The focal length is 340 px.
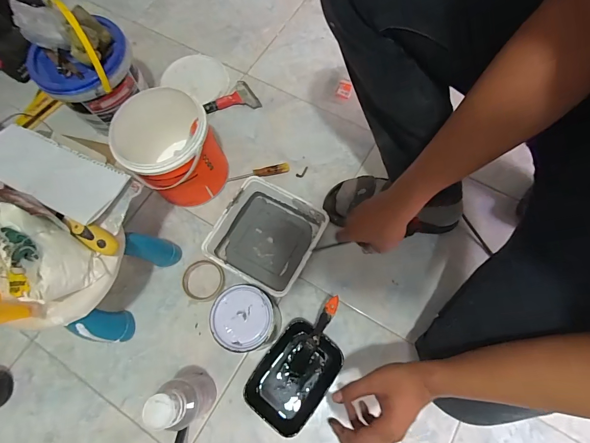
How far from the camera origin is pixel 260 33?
0.94 meters

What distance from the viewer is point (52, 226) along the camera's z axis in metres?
0.50

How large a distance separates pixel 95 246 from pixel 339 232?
1.262ft

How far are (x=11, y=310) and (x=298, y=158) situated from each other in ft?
1.95

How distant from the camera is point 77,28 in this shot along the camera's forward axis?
627mm

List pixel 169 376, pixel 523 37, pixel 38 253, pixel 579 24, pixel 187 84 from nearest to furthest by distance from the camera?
1. pixel 579 24
2. pixel 523 37
3. pixel 38 253
4. pixel 169 376
5. pixel 187 84

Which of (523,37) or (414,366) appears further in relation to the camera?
(414,366)

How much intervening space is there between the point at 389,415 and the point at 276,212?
0.44 m

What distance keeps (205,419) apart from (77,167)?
0.50 metres

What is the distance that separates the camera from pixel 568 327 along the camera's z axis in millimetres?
403

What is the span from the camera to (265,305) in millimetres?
566

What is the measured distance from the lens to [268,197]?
29.80 inches

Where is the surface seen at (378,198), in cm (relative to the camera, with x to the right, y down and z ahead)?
(12.1, -3.4, 48.5)

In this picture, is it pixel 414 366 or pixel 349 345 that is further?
pixel 349 345

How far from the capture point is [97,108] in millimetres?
725

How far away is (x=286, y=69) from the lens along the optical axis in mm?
881

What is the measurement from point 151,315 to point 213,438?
0.850ft

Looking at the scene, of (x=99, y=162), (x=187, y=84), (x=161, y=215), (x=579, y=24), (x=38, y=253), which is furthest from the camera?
(x=187, y=84)

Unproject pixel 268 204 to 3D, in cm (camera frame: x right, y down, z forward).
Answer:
(-6.0, -3.9, 75.9)

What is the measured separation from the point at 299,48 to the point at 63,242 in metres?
0.74

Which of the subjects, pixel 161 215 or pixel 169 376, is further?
pixel 161 215

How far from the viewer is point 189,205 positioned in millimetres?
759

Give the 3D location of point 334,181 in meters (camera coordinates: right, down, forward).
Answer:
(0.090, -0.092, 0.776)
